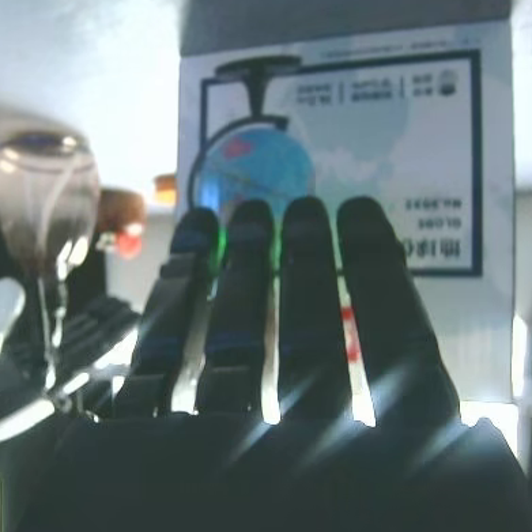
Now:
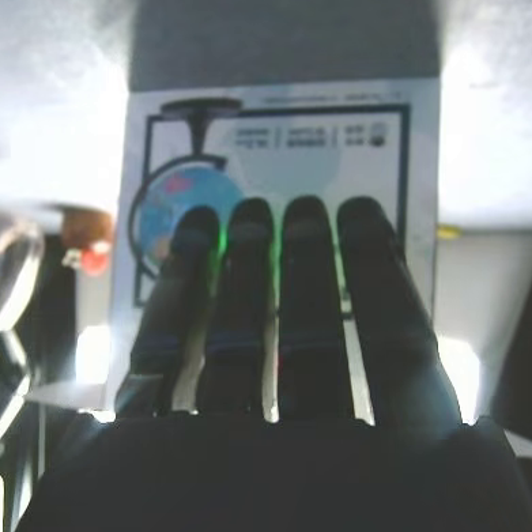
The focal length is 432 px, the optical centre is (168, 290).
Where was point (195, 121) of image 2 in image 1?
[252, 82]
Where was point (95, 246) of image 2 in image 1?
[129, 229]
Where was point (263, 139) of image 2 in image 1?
[325, 95]
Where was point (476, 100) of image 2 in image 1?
out of view
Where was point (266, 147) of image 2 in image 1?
[329, 103]
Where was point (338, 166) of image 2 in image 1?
[406, 118]
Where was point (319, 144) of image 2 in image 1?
[385, 97]
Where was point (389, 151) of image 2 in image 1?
[460, 100]
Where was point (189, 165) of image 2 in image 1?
[249, 127]
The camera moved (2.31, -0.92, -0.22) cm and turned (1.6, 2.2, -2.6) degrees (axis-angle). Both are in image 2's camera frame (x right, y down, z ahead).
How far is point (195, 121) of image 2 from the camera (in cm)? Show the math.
In image 1: (252, 82)
Lens distortion: small
Without the rotation = (252, 82) rotated by (-1.6, -2.2, 2.6) degrees = (243, 102)
Disparity in x = 243 - 195 = 48 px
Pixels from centre = 243 - 168 = 75 px
Depth = (focal length × move right - pixels from centre × move ahead) / disparity = (432 × 2.31 - 75 × (-0.22)) / 48 = (997.92 - (-16.5)) / 48 = 1014.42 / 48 = 21.1 cm
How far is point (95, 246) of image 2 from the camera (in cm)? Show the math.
In image 1: (129, 229)
Lens distortion: small
Without the rotation = (129, 229) rotated by (-1.6, -2.2, 2.6) degrees = (115, 239)
Disparity in x = 115 - 95 = 20 px
Pixels from centre = 115 - 168 = -53 px
Depth = (focal length × move right - pixels from centre × move ahead) / disparity = (432 × 2.31 - (-53) × (-0.22)) / 20 = (997.92 - 11.66) / 20 = 986.26 / 20 = 49.3 cm
